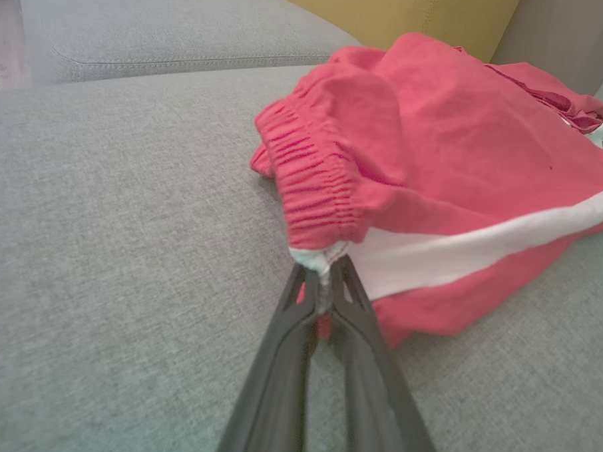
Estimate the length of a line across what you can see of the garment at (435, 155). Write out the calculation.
True size ≈ 14.9 cm
Edge pixels: (365, 48), (521, 285)
Size in pixels = sqrt((521 - 365)^2 + (285 - 48)^2) = 284 px
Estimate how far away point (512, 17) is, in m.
0.73
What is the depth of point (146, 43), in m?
0.42
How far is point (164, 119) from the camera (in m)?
0.21
